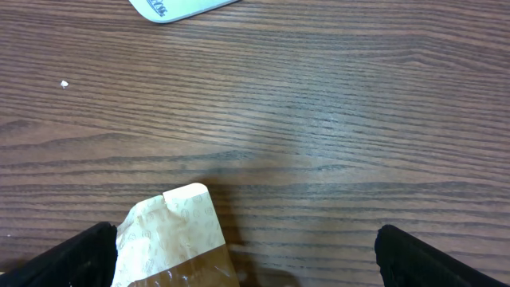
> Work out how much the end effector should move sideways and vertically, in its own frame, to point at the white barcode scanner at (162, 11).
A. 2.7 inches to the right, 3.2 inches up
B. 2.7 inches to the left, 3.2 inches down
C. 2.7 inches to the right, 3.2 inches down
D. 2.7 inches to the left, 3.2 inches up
D
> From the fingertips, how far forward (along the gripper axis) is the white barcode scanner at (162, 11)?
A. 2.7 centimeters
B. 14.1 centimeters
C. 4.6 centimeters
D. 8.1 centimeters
B
